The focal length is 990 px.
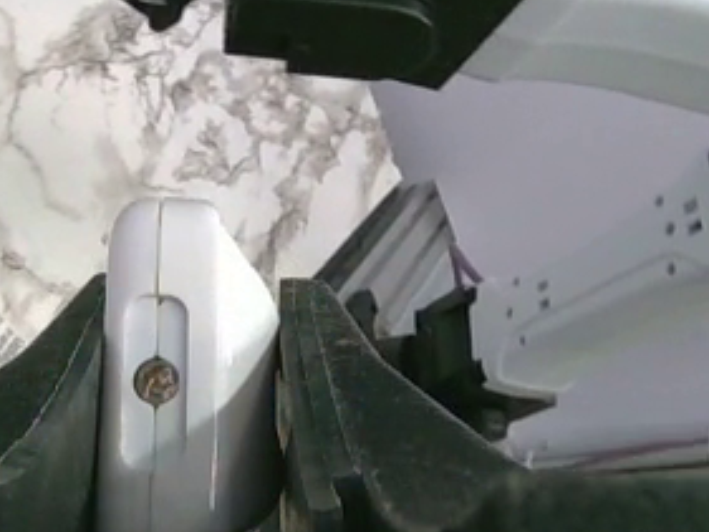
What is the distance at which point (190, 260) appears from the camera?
0.366 ft

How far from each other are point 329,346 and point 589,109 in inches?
30.50

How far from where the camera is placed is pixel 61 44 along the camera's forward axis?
49.2 centimetres

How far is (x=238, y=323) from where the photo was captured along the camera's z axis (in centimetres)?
11.2

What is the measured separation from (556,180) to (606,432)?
0.856 ft

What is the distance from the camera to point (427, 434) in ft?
0.295

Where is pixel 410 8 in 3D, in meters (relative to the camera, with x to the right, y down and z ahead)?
(0.013, -0.062, 0.238)

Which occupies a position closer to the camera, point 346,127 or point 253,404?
point 253,404

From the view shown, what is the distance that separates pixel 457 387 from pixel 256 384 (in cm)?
48.7

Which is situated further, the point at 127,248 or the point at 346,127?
the point at 346,127

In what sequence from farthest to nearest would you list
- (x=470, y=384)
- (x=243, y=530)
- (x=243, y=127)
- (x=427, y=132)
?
1. (x=427, y=132)
2. (x=243, y=127)
3. (x=470, y=384)
4. (x=243, y=530)

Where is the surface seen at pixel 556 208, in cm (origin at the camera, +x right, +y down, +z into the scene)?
(17.8, -5.3, 89.9)

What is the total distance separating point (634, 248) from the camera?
48.2 cm

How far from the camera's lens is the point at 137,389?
0.108m

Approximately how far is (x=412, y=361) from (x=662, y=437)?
42.6 centimetres

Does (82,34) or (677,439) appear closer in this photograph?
(82,34)

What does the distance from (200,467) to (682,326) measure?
0.418m

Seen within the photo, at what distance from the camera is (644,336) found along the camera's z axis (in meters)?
0.508

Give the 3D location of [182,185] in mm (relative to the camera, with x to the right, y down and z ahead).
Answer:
(-100, -47, 569)

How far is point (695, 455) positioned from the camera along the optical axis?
3.047 ft

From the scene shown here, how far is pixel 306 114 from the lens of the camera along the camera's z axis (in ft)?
2.415

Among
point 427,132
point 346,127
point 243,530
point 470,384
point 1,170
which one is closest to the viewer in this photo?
point 243,530

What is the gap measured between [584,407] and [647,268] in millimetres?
536
